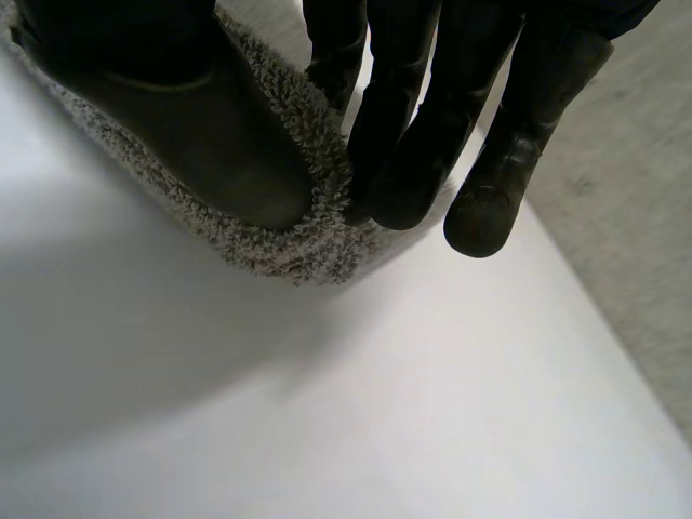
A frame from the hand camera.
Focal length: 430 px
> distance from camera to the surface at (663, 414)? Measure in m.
0.548
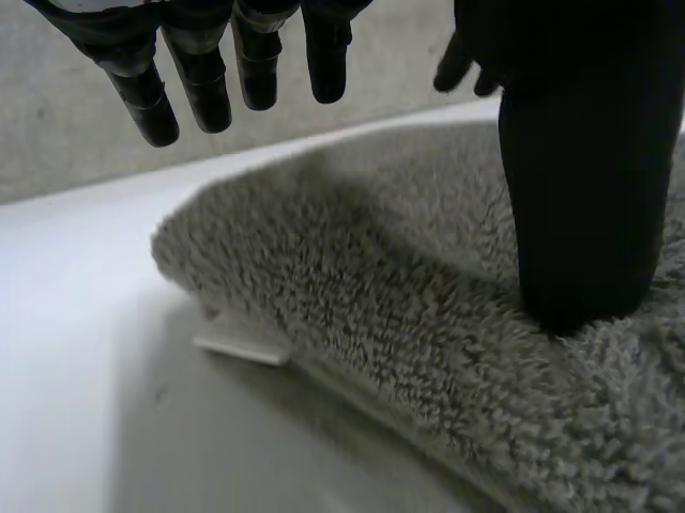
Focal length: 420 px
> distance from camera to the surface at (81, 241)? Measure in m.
0.422
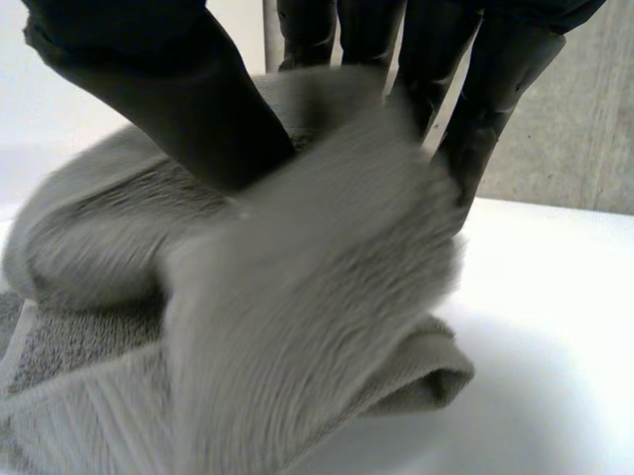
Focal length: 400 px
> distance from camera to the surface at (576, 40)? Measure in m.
0.456
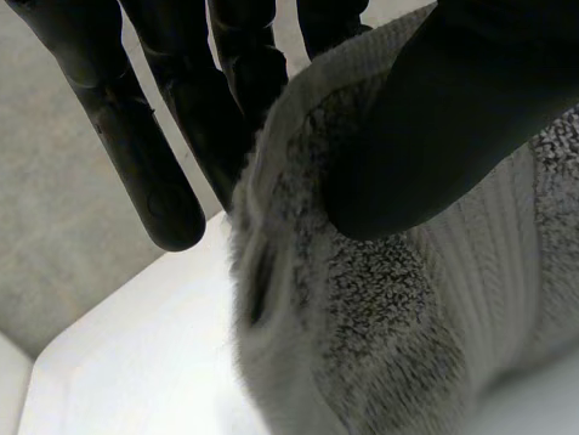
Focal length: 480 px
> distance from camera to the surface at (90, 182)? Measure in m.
0.683
